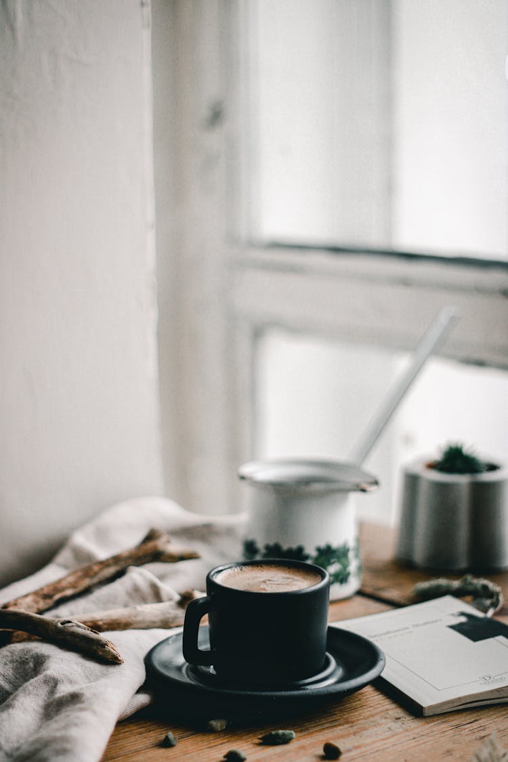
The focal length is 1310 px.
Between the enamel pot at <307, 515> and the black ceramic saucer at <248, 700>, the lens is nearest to the black ceramic saucer.
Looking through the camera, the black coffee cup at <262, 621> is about 30.7 inches away.
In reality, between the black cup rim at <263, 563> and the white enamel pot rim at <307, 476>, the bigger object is the white enamel pot rim.
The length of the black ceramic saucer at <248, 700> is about 5.5 inches.
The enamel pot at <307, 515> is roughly 3.9 inches across.
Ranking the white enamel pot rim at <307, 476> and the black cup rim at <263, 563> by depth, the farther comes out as the white enamel pot rim.
